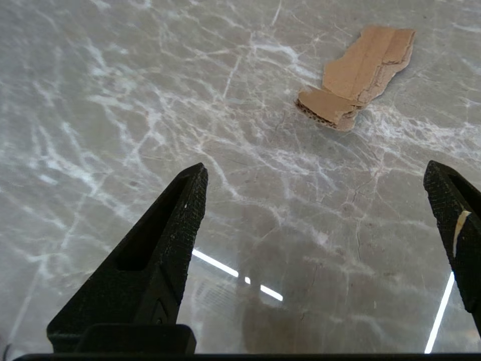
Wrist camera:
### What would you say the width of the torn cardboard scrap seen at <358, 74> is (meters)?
0.033m

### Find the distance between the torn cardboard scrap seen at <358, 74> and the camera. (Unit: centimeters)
19.2cm

